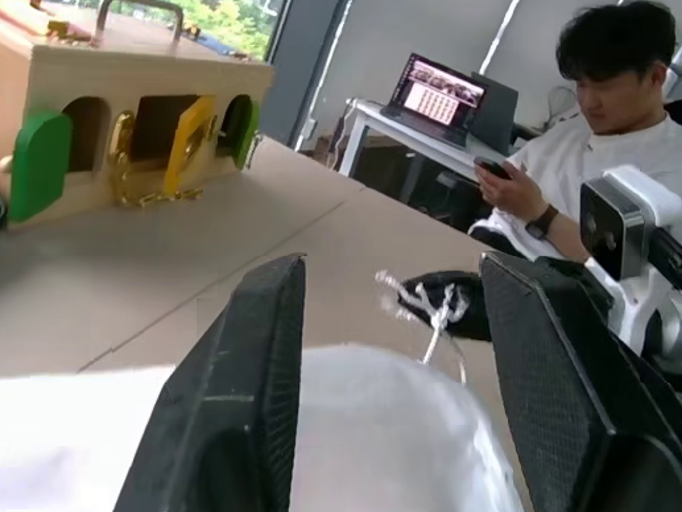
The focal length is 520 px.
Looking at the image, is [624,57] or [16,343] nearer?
[16,343]

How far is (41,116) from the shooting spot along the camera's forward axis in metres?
0.313

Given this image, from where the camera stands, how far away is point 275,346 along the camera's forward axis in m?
0.068

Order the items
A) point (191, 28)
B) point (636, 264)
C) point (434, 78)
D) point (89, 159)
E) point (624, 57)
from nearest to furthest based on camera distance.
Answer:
point (636, 264) → point (89, 159) → point (191, 28) → point (624, 57) → point (434, 78)

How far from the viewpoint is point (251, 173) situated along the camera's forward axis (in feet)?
2.027

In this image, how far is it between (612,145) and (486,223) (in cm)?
27.7

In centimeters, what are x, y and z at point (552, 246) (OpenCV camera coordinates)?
(40.0, -1.9, 98.1)

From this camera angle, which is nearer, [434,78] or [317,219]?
[317,219]

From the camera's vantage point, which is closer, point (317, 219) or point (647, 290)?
point (647, 290)

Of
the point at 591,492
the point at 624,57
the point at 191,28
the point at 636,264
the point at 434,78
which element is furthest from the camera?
the point at 434,78

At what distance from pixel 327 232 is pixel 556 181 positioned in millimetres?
688

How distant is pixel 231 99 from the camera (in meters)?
0.508

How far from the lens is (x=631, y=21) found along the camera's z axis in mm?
918

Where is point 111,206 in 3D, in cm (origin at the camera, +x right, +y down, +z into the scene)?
(-18.6, -4.0, 42.2)

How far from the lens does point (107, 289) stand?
338 millimetres

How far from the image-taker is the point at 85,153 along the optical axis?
1.264ft

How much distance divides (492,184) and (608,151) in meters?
0.240

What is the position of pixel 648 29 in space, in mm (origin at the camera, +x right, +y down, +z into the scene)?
(555, -409, 914)

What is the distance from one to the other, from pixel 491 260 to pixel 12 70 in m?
0.322

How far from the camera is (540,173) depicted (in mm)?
1086

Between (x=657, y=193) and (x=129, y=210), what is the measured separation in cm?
37.4

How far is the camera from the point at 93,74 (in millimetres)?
341

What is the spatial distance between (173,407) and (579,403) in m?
0.048
